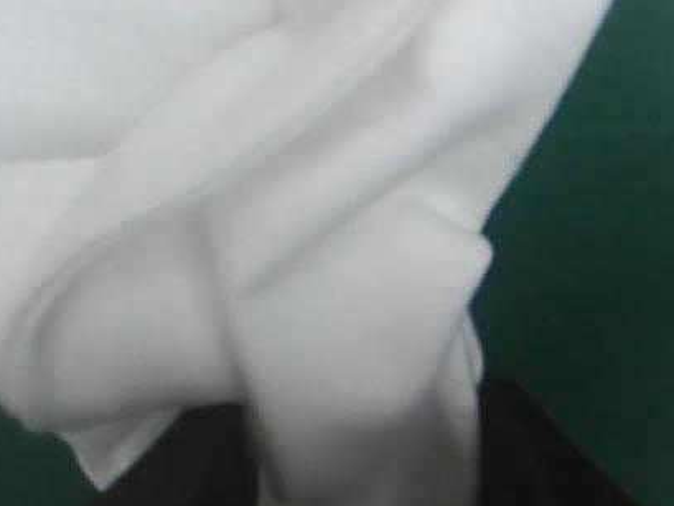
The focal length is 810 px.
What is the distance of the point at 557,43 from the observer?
95 millimetres

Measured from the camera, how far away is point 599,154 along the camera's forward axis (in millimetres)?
97

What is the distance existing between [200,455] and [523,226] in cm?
4.9

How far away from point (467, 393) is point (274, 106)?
0.163 feet

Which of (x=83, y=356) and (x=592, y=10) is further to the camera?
(x=83, y=356)

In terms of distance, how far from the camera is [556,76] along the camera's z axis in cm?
9.7

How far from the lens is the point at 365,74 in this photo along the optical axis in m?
0.097

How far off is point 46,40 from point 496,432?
79 mm

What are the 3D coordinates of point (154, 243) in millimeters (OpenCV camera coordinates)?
(-26, -1, 115)

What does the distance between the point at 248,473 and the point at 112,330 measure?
0.030 metres

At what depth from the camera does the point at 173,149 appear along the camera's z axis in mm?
111

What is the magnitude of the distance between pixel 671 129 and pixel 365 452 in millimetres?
62

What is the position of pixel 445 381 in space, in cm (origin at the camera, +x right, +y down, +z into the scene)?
(1.6, 1.8, 11.7)

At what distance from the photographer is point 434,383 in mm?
116

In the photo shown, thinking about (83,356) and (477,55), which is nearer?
(477,55)

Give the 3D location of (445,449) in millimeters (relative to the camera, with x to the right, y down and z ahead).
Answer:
(16, 29, 122)

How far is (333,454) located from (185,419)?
0.087 feet

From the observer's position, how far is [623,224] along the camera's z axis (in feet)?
0.330

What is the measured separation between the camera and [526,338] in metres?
0.112

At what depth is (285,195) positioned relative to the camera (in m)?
0.105
